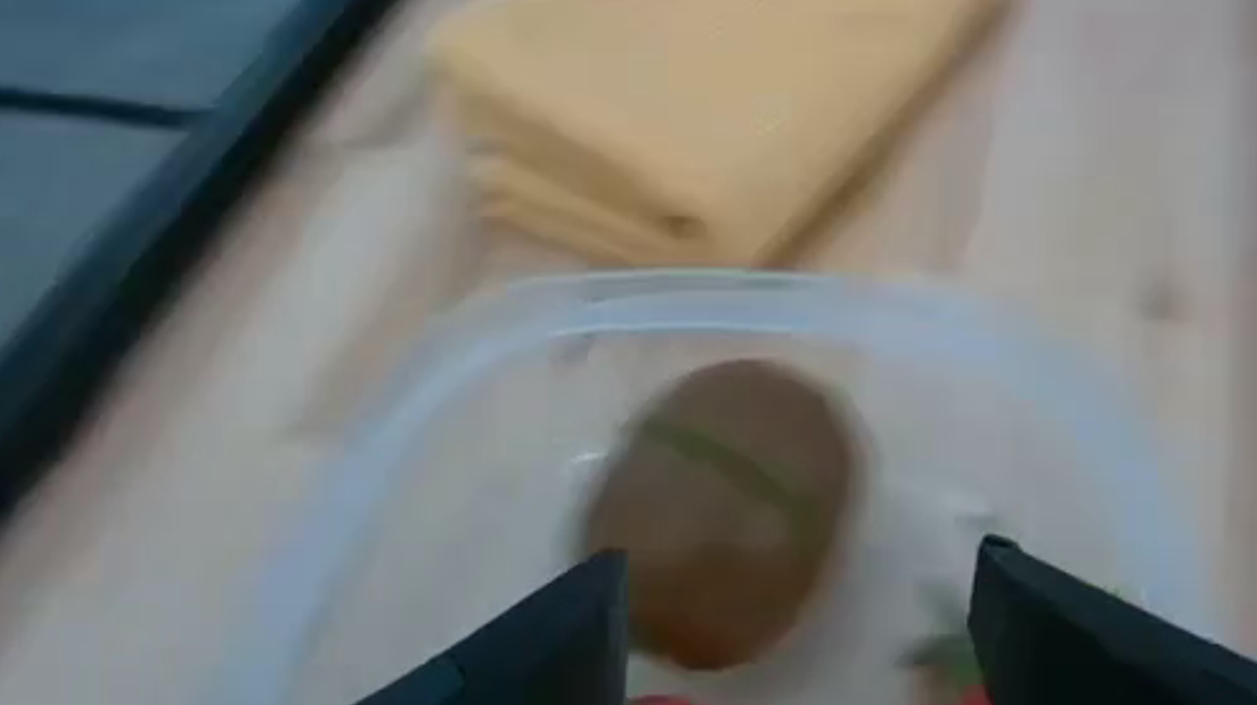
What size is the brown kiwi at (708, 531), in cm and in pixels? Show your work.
Physical size ≈ 6.2 cm
Edge pixels: (641, 651), (798, 375)
Apparent size = √((798 - 641)² + (651 - 375)²) = 318 px
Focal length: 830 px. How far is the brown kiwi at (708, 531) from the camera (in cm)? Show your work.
Depth = focal length · physical size / apparent size = 830 · 6.2 / 318 = 16.2 cm
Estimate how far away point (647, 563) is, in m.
0.149
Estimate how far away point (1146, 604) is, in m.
0.178
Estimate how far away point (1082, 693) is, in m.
0.079
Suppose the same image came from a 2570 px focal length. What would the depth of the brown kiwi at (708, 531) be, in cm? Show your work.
Depth = focal length · physical size / apparent size = 2570 · 6.2 / 318 = 50.1 cm
